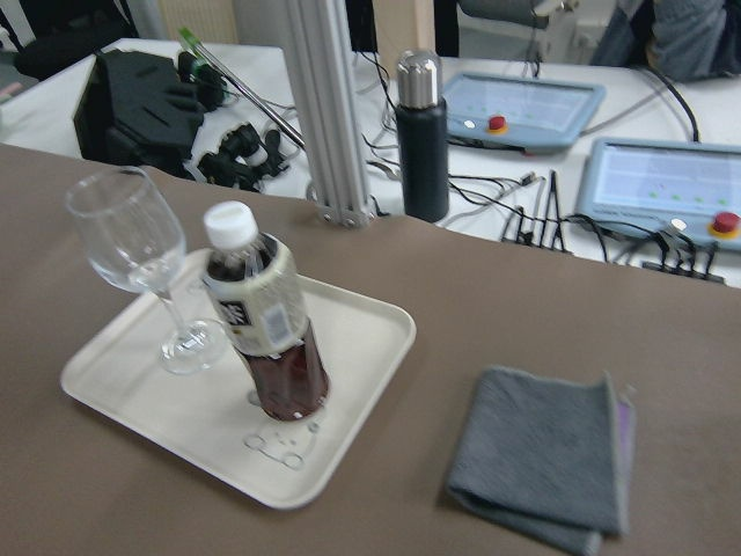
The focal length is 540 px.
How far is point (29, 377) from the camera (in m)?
0.553
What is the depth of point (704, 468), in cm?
40.0
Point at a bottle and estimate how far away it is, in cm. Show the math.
Position in the image: (250, 278)
Edges: (229, 324), (301, 294)
Size in pixels = sqrt((301 - 229)^2 + (324 - 294)^2) = 78 px
Actual size ≈ 5.6 cm
Depth = focal length * actual size / size in pixels = 540 * 5.6 / 78 = 38.8 cm
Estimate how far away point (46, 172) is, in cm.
86.5
